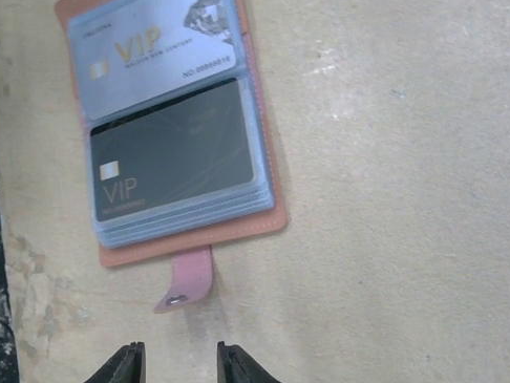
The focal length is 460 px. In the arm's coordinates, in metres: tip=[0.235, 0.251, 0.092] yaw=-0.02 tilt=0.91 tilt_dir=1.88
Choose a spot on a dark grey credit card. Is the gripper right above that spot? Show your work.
Dark grey credit card: at (171, 151)
Spot straight below the gripper: (247, 313)
Error right in the image ≈ -0.034 m
Error up in the image ≈ 0.079 m
Image right, in the arm's axes = (cos(yaw), sin(yaw)) = (cos(-0.02), sin(-0.02)) = (1.000, -0.020)
Image up, in the arm's axes = (-sin(yaw), cos(yaw)) = (0.020, 1.000)
Move = error right × image right + error up × image up = -0.034 × (1.000, -0.020) + 0.079 × (0.020, 1.000) = (-0.032, 0.080) m
Target = tip + move = (0.235, 0.251) + (-0.032, 0.080) = (0.203, 0.331) m
Length of the move = √((-0.032)² + 0.080²) = 0.086 m
Lined up (within 0.02 m)? 0.086 ≥ 0.02, so no
